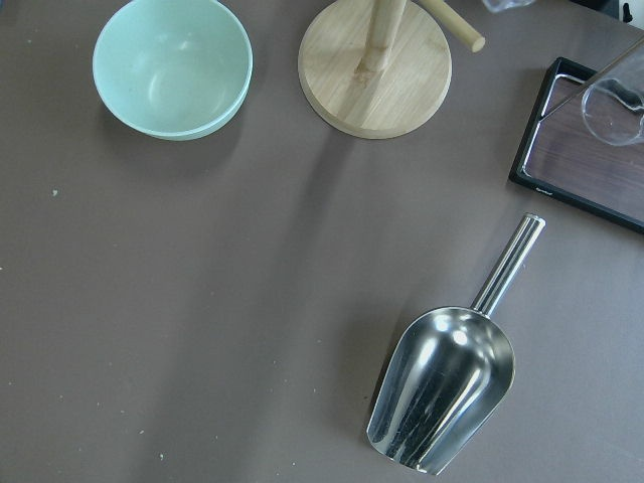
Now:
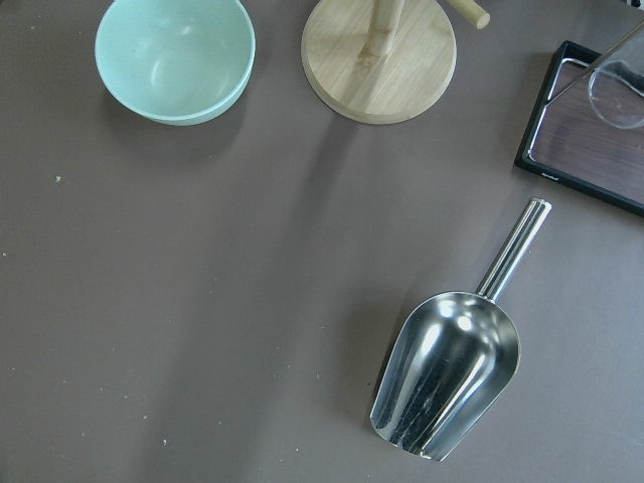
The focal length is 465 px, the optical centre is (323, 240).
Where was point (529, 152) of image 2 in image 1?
[524, 167]
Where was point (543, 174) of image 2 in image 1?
[537, 189]
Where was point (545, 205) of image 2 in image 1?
[539, 221]
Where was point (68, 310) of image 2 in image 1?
[65, 325]
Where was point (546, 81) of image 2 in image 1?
[540, 97]
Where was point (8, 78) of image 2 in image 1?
[5, 92]
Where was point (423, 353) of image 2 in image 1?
[419, 367]
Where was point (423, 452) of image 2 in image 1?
[419, 465]
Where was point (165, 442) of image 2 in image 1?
[162, 457]
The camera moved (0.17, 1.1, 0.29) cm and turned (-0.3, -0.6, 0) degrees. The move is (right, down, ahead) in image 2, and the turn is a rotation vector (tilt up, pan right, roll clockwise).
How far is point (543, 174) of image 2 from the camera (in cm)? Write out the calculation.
Same point in image 1: (537, 189)
Lens distortion: small
Without the rotation = (537, 189) rotated by (0.3, 0.6, 0) degrees = (543, 186)
Disparity in y = 186 - 174 = 12 px
Pixels from centre = 186 - 240 = -54 px
Depth = (focal length * move down - pixels from centre * move ahead) / disparity = (465 * 1.1 - (-54) * 0.29) / 12 = (511.5 - (-15.66)) / 12 = 527.16 / 12 = 43.9 cm
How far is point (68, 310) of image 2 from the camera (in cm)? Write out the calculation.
Same point in image 1: (65, 325)
Lens distortion: small
Without the rotation = (65, 325) rotated by (0.3, 0.6, 0) degrees = (72, 322)
Disparity in y = 322 - 310 = 12 px
Pixels from centre = 322 - 240 = 82 px
Depth = (focal length * move down - pixels from centre * move ahead) / disparity = (465 * 1.1 - 82 * 0.29) / 12 = (511.5 - 23.78) / 12 = 487.72 / 12 = 40.6 cm
